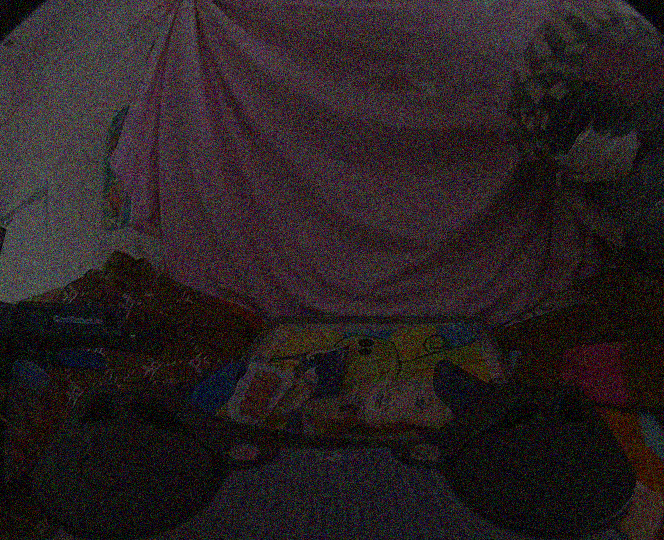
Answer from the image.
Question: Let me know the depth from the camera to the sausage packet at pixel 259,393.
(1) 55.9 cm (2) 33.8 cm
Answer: 2

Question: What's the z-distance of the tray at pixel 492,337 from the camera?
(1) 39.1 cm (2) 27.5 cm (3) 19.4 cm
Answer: 1

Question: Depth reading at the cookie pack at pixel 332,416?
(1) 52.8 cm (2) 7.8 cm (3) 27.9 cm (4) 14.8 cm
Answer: 3

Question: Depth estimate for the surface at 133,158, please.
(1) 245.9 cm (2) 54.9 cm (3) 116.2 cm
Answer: 2

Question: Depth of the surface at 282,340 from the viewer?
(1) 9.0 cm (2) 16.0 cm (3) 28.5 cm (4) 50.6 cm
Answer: 4

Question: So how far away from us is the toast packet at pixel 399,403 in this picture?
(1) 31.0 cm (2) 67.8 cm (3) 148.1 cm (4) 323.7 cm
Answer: 1

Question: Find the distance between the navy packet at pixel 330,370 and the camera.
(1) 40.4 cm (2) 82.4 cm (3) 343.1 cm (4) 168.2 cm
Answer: 1

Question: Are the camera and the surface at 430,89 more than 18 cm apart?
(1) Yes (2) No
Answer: 1

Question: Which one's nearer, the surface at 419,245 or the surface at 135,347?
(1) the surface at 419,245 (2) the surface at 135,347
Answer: 2

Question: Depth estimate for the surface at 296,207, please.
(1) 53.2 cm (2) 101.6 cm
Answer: 1

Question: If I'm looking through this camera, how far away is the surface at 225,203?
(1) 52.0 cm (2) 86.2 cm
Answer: 1

